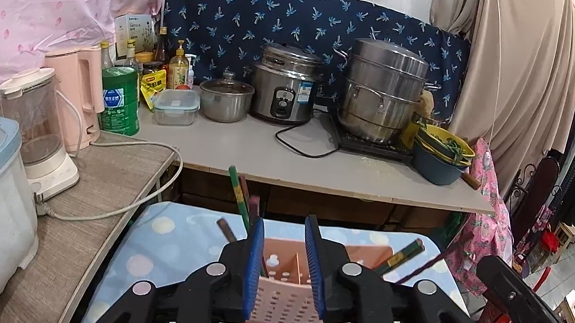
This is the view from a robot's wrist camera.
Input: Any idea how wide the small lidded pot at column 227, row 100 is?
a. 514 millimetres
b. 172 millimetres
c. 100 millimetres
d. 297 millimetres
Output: b
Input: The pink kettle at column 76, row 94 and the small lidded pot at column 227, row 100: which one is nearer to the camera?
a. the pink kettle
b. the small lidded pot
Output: a
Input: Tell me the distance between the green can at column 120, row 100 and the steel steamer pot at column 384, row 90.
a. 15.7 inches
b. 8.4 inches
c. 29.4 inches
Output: c
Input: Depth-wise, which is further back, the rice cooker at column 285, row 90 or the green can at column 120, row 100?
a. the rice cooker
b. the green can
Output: a
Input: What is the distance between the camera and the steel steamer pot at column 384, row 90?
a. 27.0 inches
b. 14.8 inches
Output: a
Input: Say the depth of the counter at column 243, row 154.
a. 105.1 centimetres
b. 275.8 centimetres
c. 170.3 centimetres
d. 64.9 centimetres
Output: d
